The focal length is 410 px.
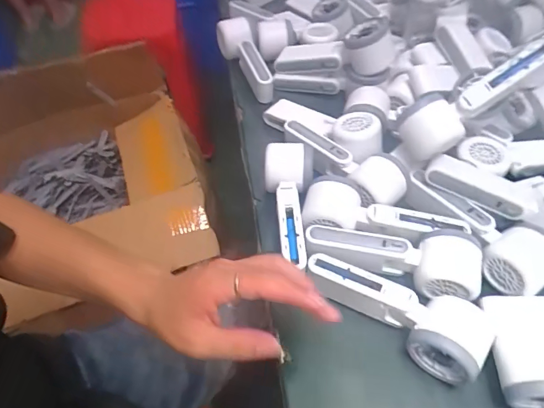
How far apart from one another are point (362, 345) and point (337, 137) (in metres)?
0.232

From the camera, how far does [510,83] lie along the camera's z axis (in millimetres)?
407

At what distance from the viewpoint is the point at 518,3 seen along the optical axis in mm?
582

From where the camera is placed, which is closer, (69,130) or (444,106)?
(444,106)

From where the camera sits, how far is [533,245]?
15.46 inches

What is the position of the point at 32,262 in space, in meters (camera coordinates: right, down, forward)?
(-0.228, 0.056, 0.393)

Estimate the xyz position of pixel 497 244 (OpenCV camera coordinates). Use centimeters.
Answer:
(22.5, 4.0, 41.0)

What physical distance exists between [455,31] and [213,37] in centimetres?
76.6

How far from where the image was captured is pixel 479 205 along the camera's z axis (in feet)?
1.407

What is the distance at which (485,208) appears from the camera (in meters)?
0.428

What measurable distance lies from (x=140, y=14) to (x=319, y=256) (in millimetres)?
1058

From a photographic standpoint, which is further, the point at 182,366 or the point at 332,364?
the point at 182,366

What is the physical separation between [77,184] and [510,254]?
92.3 cm

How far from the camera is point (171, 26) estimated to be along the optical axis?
3.964ft

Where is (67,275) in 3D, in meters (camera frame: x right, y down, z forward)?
(-0.189, 0.066, 0.381)

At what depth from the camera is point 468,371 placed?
1.105ft

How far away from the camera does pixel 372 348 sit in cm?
39.7

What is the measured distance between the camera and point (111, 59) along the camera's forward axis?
943mm

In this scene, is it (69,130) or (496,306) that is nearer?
(496,306)

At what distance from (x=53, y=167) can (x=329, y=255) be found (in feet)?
2.734

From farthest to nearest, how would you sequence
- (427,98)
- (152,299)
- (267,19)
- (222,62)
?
(222,62) → (267,19) → (427,98) → (152,299)

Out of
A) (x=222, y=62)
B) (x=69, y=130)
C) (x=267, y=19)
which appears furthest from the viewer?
(x=222, y=62)

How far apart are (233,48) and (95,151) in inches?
20.99
